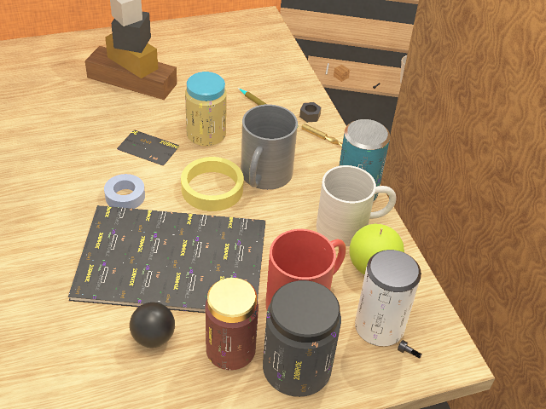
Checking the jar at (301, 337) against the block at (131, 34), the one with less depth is the jar.
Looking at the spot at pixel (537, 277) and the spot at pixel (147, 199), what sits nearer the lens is the spot at pixel (147, 199).
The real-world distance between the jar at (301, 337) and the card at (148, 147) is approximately 51 centimeters.
